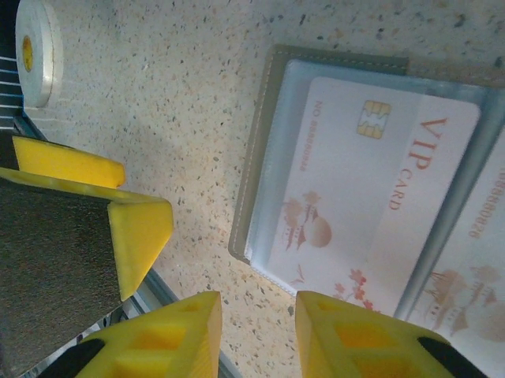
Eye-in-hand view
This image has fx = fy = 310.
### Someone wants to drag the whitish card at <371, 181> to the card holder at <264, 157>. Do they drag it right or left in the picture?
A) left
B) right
A

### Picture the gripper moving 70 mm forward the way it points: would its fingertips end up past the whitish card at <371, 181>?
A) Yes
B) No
A

